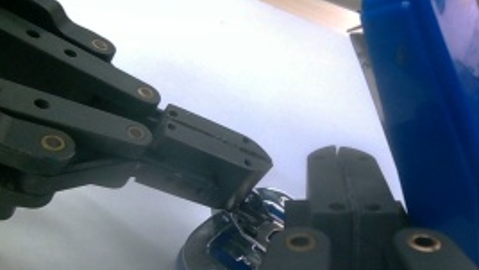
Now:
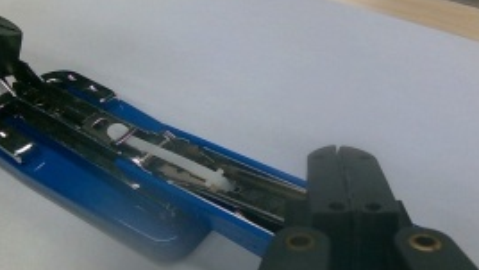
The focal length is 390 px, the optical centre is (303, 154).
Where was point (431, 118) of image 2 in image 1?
out of view
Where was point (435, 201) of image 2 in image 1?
out of view
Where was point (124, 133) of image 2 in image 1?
out of view
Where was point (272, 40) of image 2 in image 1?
hidden
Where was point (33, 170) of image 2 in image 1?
out of view
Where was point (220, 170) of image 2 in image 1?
out of view
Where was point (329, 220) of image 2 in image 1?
on the gripper
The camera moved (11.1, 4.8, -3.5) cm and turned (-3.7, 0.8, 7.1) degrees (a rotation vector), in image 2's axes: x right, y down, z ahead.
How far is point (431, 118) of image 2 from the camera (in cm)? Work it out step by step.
In image 1: out of view, so can't triangulate
Depth: about 20.7 cm
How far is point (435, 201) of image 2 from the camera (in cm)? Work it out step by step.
In image 1: out of view, so can't triangulate
Depth: about 16.9 cm
